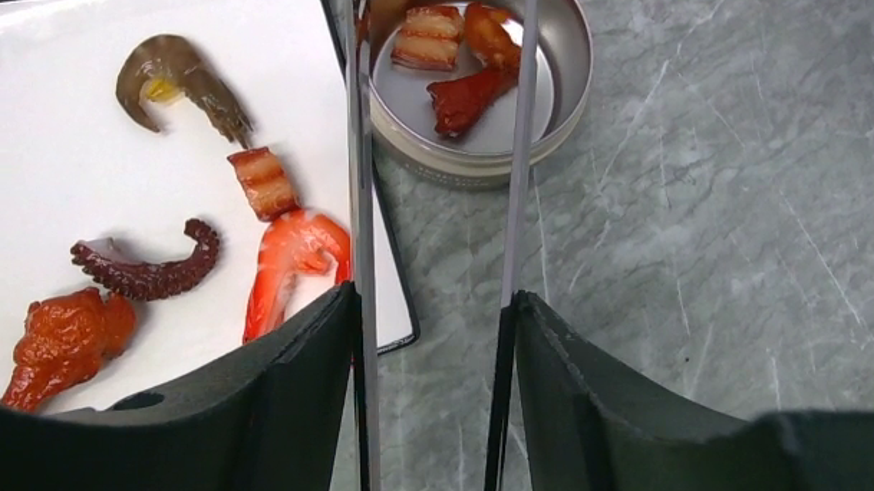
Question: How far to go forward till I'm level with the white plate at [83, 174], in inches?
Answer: Something like 4.3 inches.

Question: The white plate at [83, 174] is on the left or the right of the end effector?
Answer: Left, no doubt.

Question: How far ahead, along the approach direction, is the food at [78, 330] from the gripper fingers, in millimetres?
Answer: 34 millimetres in the pointing direction.

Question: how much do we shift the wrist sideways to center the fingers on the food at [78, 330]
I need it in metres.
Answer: Around 0.153 metres to the left.

